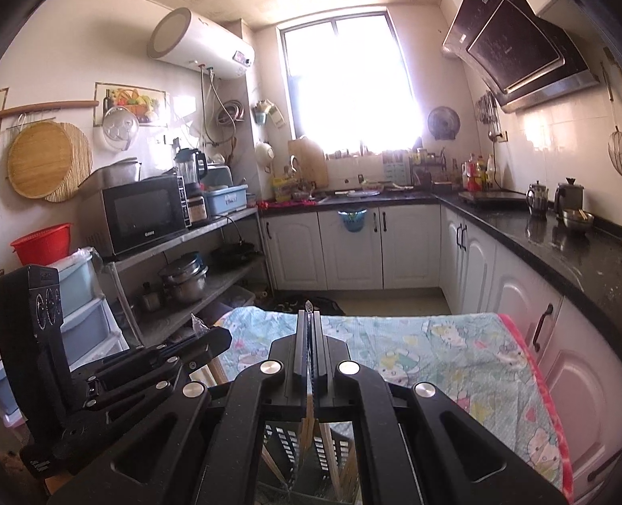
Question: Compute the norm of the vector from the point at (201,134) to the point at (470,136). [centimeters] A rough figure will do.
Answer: 219 cm

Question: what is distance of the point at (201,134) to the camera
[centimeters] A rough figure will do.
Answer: 163 cm

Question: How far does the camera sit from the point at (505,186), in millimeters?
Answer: 1288 mm

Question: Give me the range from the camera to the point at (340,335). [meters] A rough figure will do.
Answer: 0.55 m

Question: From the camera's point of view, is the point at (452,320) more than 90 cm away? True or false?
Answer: false

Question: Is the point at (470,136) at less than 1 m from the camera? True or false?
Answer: false

